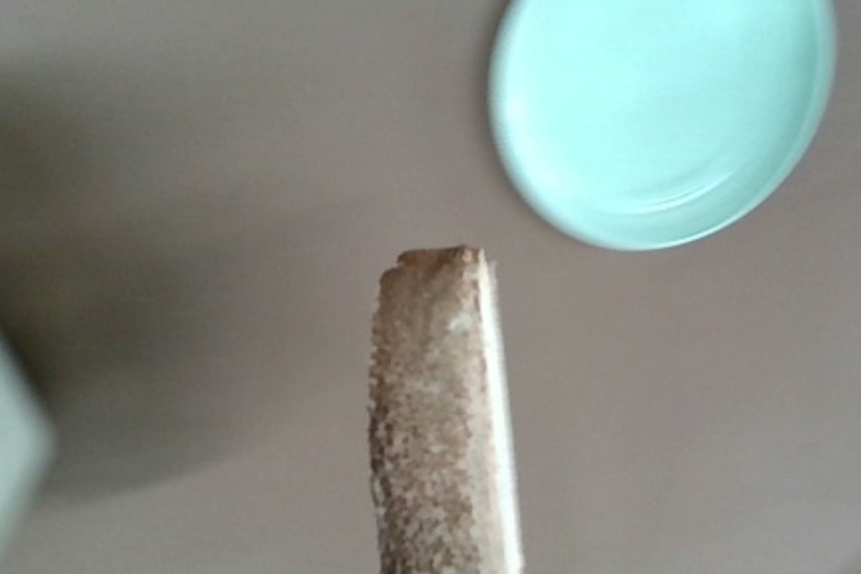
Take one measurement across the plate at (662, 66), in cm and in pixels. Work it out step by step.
Actual size ~ 20.5 cm
Opposite edges: (491, 68), (832, 68)
Size in pixels = 832 - 491 = 341 px
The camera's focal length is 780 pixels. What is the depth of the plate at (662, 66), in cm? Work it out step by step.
Depth = focal length * actual size / size in pixels = 780 * 20.5 / 341 = 46.9 cm
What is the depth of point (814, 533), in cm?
68.3
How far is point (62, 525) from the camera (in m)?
0.524
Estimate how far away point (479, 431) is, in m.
0.117
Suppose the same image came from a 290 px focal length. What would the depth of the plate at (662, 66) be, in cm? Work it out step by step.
Depth = focal length * actual size / size in pixels = 290 * 20.5 / 341 = 17.4 cm
